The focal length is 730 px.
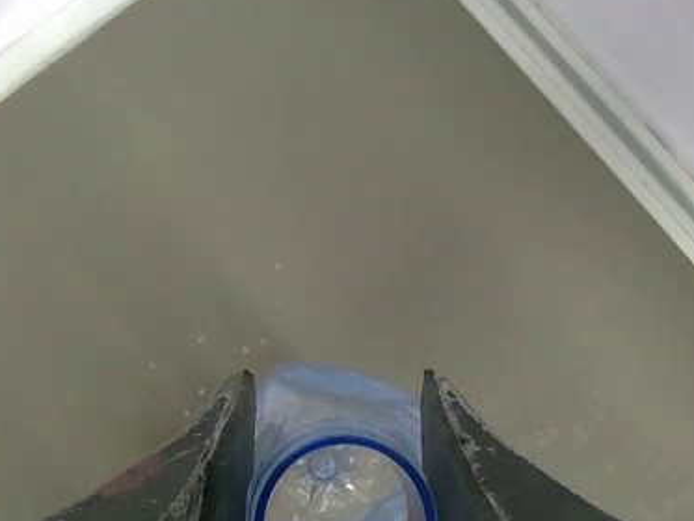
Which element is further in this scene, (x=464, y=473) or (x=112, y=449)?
(x=112, y=449)

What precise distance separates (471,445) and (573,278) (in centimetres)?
31.0

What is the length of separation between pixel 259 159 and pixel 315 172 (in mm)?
33

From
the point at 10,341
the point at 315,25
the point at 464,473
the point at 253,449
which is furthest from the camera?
the point at 315,25

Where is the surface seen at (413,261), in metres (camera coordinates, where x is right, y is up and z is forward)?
(0.037, -0.001, 0.401)

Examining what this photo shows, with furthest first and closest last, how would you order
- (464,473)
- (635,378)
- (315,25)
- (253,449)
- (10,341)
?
(315,25)
(10,341)
(635,378)
(253,449)
(464,473)

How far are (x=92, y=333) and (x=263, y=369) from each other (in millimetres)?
98

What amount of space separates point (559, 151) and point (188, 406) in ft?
0.814

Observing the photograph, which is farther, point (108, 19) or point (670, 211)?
point (108, 19)

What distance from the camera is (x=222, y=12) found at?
1.439 ft

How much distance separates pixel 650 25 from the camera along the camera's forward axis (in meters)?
0.361

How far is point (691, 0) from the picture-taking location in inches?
12.88

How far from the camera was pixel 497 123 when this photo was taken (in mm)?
414

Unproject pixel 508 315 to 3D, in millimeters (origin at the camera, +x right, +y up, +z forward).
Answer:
(88, -30, 392)

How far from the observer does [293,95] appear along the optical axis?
16.74 inches

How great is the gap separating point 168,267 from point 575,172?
0.233 metres

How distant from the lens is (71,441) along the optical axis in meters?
0.392

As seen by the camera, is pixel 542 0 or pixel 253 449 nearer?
pixel 253 449

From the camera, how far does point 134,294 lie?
0.406 meters

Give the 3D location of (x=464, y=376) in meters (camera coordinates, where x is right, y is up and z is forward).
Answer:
(0.063, -0.062, 0.387)

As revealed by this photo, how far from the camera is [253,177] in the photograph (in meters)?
0.416

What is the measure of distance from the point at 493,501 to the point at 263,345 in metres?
0.319

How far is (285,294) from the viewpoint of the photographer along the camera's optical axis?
401 millimetres
